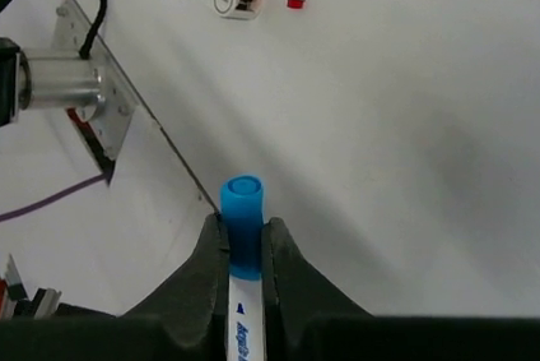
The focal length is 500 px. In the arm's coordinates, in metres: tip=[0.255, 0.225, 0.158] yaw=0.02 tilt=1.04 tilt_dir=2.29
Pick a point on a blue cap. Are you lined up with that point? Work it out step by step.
Blue cap: at (241, 194)
Spot straight below the gripper: (488, 162)
Gap right in the image ~ 0.013 m (as if seen from straight overhead; perspective puts the point's pixel left of the landing spot)
Gap up in the image ~ 0.013 m (as if seen from straight overhead; perspective puts the point's pixel below the landing spot)
Image right, in the arm's axes = (cos(yaw), sin(yaw)) = (cos(0.02), sin(0.02)) = (1.000, 0.020)
Image up, in the arm's axes = (-sin(yaw), cos(yaw)) = (-0.020, 1.000)
Move = gap right * image right + gap up * image up = 0.013 * (1.000, 0.020) + 0.013 * (-0.020, 1.000) = (0.013, 0.013) m
Target = tip + move = (0.255, 0.225) + (0.013, 0.013) = (0.268, 0.238) m
Length of the move = sqrt(0.013**2 + 0.013**2) = 0.018 m
Lined up (within 0.02 m)? 0.018 < 0.02, so yes
